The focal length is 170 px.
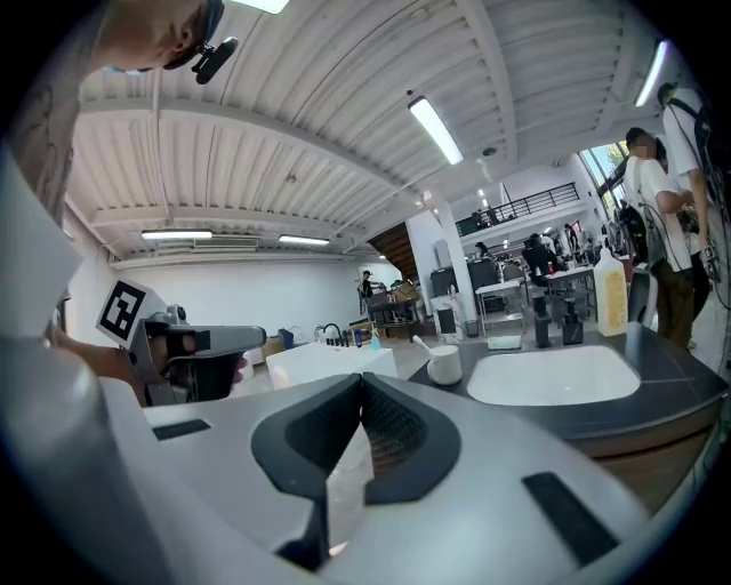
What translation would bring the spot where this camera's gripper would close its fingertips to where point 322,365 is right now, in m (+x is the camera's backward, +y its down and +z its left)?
(-1.305, 0.604, 0.355)

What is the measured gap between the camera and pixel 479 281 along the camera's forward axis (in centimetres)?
298.2

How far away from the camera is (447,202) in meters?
3.027

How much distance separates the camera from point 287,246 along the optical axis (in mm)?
4468

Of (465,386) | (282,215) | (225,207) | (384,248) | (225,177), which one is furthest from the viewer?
(384,248)

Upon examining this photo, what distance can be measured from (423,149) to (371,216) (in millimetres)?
2070

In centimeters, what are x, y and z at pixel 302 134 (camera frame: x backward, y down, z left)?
(-137.8, -161.7, 64.6)

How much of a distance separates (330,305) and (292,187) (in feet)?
11.471

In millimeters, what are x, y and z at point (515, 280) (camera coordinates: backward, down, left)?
(-2335, -152, -2521)

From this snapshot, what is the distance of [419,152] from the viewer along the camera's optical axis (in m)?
2.037

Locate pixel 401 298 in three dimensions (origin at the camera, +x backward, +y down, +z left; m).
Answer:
(-3.826, 0.206, -0.837)

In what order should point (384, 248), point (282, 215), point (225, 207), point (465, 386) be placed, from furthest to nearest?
1. point (384, 248)
2. point (282, 215)
3. point (225, 207)
4. point (465, 386)

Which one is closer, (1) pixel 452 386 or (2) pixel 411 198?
(1) pixel 452 386

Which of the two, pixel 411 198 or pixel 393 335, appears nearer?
pixel 411 198

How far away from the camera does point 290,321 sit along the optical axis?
4.279 metres

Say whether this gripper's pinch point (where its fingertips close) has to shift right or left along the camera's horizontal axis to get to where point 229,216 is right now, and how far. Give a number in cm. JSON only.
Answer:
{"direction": "left", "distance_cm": 219.1}

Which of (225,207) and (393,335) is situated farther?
(393,335)

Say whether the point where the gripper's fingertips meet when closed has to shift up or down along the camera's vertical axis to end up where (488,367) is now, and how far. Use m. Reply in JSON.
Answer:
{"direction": "down", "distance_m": 0.185}

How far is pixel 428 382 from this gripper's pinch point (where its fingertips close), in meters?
0.465

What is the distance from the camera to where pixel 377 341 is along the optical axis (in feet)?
5.071

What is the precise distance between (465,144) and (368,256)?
4865 millimetres

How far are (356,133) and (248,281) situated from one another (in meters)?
3.862

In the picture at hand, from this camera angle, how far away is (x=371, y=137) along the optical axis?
1.696 metres

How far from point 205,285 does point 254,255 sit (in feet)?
4.398

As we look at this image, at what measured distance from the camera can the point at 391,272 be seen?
7.145m

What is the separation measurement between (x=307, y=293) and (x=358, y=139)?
12.835ft

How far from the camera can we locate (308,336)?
451.6 centimetres
